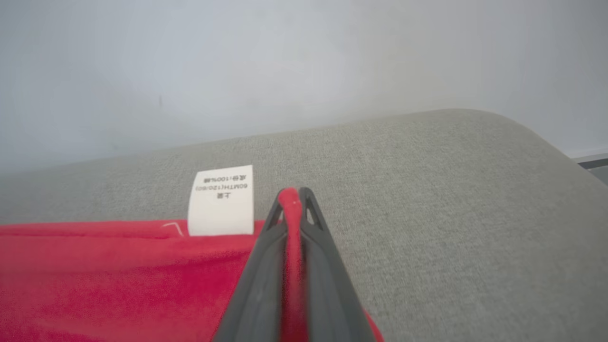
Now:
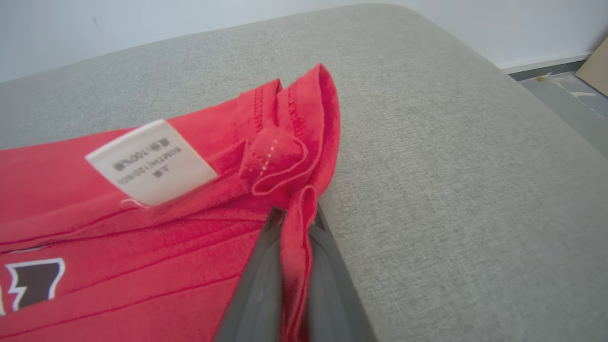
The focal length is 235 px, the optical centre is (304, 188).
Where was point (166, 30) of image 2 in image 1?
[239, 111]
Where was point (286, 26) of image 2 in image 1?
[395, 140]
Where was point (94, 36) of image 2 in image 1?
[166, 113]
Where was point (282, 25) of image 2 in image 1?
[390, 138]
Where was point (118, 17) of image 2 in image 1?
[193, 97]
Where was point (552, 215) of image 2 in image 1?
out of view
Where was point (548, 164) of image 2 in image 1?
out of view
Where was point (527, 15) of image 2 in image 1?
out of view
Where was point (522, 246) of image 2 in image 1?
out of view
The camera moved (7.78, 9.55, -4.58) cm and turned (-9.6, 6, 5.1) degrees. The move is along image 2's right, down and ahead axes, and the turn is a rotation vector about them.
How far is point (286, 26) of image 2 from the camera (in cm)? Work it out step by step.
Same point in image 1: (395, 140)
Lens distortion: small
With the camera's turn undone = (395, 140) rotated by (9.6, -6, -5.1) degrees = (365, 92)
Parallax in x = 365 - 286 = 79 px
Pixels from centre = 365 - 304 = 61 px
Depth = (focal length * move right - pixels from centre * move ahead) / parallax = (235 * 7.78 - 61 * (-4.58)) / 79 = (1828.3 - (-279.38)) / 79 = 2107.68 / 79 = 26.7 cm
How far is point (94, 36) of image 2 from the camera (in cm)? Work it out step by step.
Same point in image 1: (166, 113)
Lens distortion: too large to triangulate
Depth ≈ 37.5 cm
